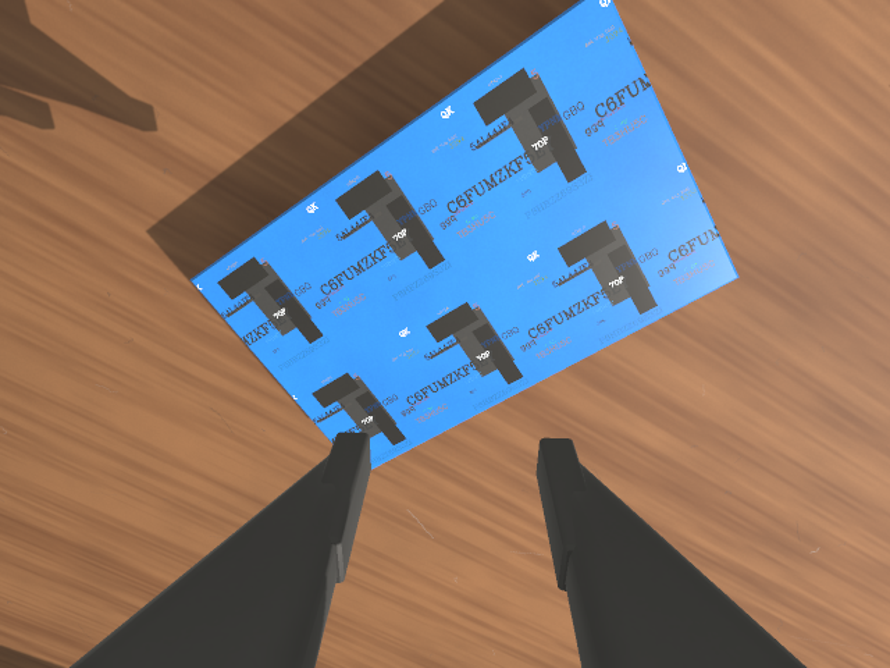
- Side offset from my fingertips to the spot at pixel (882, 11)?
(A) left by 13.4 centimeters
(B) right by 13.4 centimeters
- B
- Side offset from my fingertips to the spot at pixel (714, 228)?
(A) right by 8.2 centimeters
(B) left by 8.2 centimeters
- A
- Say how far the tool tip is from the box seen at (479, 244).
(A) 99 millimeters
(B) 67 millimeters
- A
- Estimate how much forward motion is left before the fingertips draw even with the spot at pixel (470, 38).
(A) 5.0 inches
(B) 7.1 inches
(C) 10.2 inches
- A
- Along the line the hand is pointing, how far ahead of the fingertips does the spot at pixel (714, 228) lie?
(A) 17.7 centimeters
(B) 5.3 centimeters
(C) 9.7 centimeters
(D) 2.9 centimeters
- C
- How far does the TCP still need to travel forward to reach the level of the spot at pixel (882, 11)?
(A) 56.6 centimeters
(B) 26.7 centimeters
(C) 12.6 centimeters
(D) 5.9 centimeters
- C
